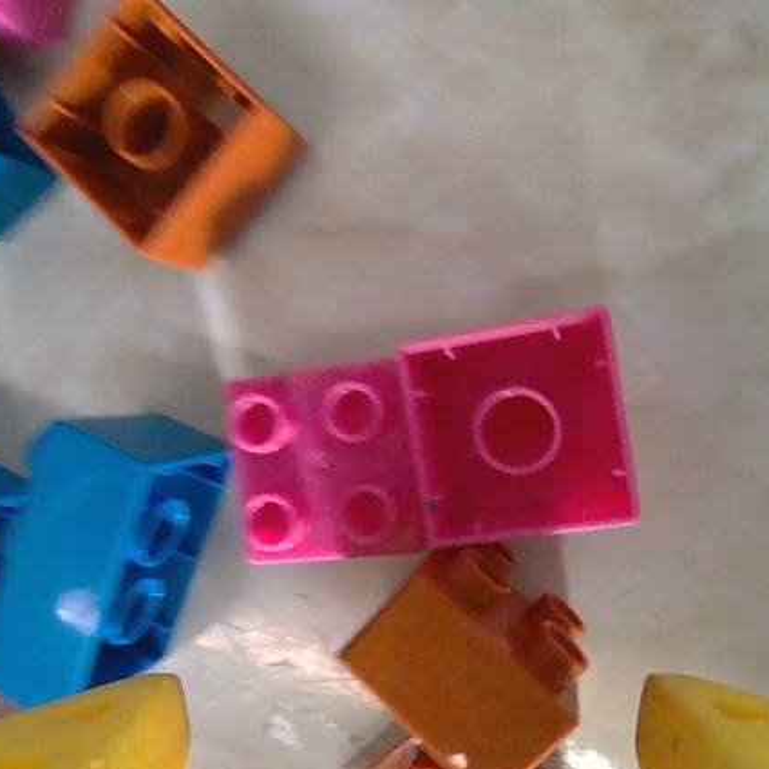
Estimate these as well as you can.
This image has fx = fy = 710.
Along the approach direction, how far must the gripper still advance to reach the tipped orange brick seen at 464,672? Approx. 8 millimetres.
